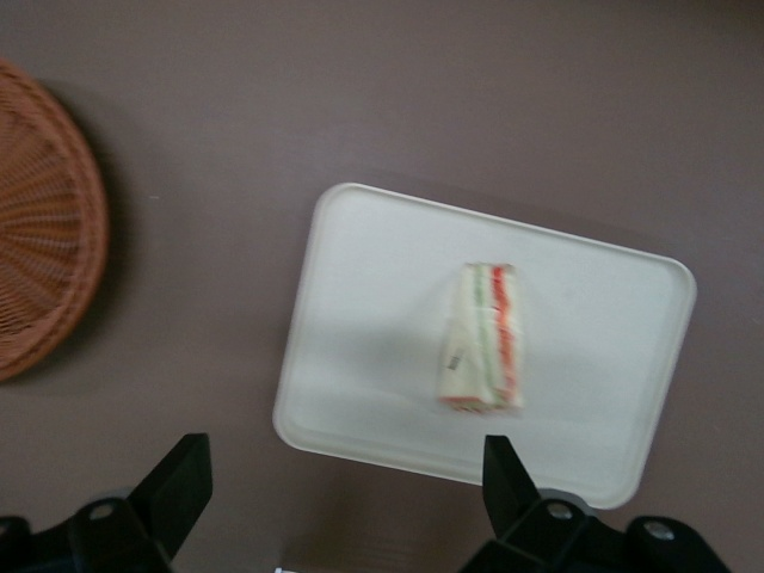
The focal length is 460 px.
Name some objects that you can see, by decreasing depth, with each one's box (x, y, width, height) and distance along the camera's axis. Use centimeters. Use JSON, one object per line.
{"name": "white plastic tray", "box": [275, 184, 421, 323], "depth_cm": 46.6}
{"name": "wrapped sandwich", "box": [438, 264, 85, 148], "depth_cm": 44.3}
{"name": "brown wicker basket", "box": [0, 58, 107, 323], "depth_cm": 42.3}

